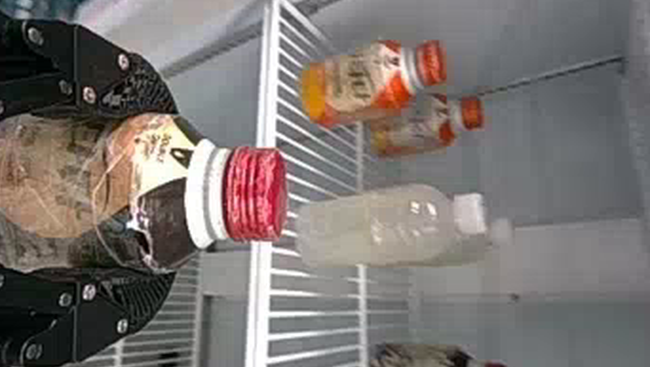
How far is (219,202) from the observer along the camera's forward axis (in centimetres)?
15.5

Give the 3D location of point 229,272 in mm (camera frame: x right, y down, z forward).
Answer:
(-190, 177, 806)

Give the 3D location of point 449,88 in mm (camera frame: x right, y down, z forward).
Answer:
(174, -134, 589)

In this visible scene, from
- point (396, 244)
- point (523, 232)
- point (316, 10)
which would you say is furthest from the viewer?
point (523, 232)

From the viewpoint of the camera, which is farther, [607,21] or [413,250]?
[607,21]

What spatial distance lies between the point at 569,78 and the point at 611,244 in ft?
0.720

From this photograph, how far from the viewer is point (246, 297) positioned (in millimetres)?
792

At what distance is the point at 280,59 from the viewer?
0.407 meters

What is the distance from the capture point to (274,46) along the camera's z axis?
37.6 cm

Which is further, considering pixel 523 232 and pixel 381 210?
pixel 523 232

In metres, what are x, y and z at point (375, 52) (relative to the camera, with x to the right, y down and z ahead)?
(0.043, -0.112, 0.358)

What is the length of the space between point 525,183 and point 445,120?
172mm

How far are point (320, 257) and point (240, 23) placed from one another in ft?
0.885

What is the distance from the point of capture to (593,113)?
533 mm

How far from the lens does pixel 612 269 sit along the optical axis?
47.9 cm

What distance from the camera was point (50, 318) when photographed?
0.110 metres

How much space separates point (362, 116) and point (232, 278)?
523 millimetres

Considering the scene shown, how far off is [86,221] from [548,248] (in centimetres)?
52.6

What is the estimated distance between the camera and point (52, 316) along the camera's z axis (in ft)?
0.363

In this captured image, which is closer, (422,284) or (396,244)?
(396,244)

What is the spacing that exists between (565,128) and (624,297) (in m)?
0.215

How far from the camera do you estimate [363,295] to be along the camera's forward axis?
1.457 feet

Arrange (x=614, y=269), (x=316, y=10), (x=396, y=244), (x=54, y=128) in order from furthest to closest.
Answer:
(x=614, y=269) → (x=316, y=10) → (x=396, y=244) → (x=54, y=128)
